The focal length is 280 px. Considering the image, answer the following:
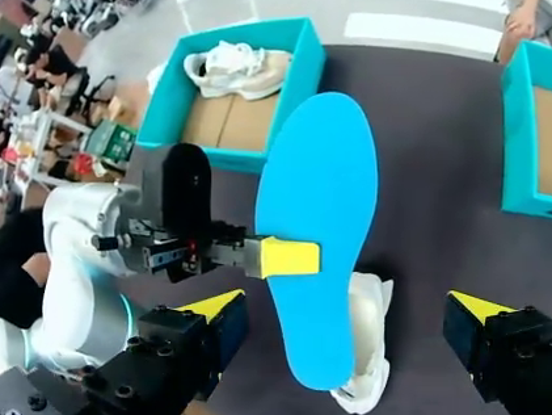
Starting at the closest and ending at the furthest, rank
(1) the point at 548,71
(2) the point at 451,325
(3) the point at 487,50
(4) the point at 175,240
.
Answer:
(2) the point at 451,325
(4) the point at 175,240
(1) the point at 548,71
(3) the point at 487,50

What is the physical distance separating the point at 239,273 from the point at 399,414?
1.480ft

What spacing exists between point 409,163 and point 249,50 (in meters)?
0.410

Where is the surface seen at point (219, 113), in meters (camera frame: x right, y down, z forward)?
(-0.150, -0.228, 0.658)

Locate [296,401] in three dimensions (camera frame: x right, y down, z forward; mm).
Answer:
(17, 420, 498)

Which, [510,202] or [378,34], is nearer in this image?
[510,202]

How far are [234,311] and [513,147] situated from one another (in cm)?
50.7

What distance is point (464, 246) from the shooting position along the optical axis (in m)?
0.405

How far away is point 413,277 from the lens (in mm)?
438

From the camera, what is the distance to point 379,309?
384 millimetres

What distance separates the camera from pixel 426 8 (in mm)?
1208

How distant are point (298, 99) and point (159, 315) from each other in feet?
1.559

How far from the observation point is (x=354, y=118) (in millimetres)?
193

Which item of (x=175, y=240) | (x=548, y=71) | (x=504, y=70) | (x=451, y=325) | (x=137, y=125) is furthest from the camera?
(x=137, y=125)

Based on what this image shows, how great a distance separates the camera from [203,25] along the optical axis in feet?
6.362

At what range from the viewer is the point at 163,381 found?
51 millimetres

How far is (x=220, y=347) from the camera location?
8.2cm

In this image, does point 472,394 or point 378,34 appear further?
point 378,34

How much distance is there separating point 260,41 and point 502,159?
569 millimetres

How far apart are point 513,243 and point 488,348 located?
47.1 cm

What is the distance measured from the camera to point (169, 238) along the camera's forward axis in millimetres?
197

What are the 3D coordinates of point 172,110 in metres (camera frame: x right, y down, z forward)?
(-0.281, -0.239, 0.656)
